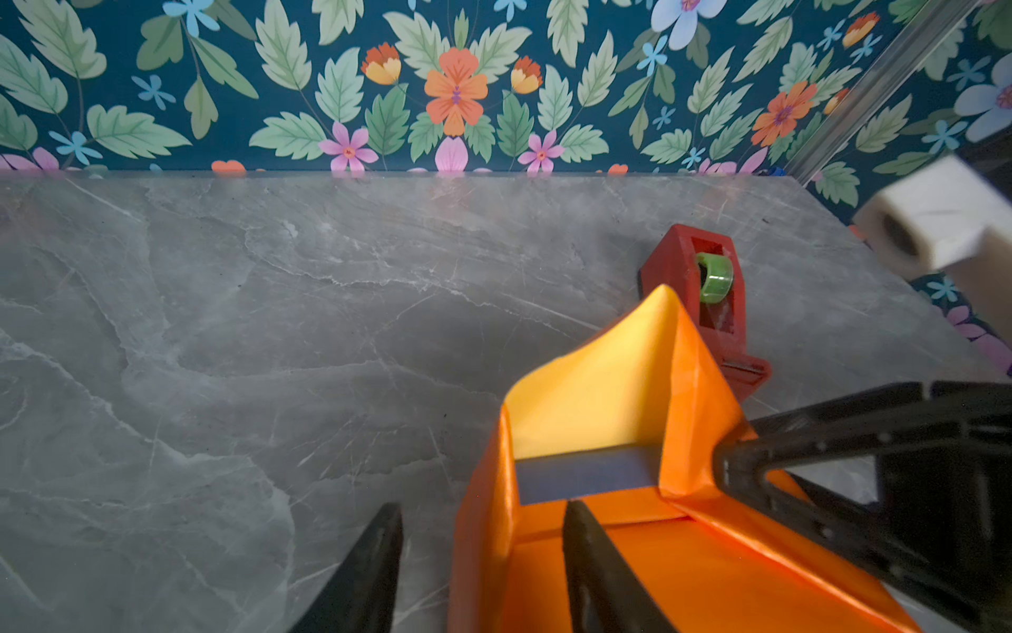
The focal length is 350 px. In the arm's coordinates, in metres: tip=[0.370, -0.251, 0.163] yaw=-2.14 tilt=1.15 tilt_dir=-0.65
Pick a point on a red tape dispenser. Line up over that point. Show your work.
Red tape dispenser: pixel (706, 296)
Spot straight below the gripper: (440, 582)
Gap right in the image ≈ 0.203 m
Gap up in the image ≈ 0.178 m
Image right, in the arm's axes = (cos(yaw), sin(yaw)) = (cos(-2.14), sin(-2.14)) = (-0.539, -0.842)
Image up, in the arm's axes = (-sin(yaw), cos(yaw)) = (0.842, -0.539)
Move = gap right × image right + gap up × image up = 0.203 × (-0.539, -0.842) + 0.178 × (0.842, -0.539) = (0.040, -0.267) m
Target = tip + move = (0.370, -0.251) + (0.040, -0.267) = (0.410, -0.518) m
Length of the move = √(0.040² + (-0.267)²) = 0.270 m
Lined up before moving (within 0.02 m)? 0.270 ≥ 0.02, so no
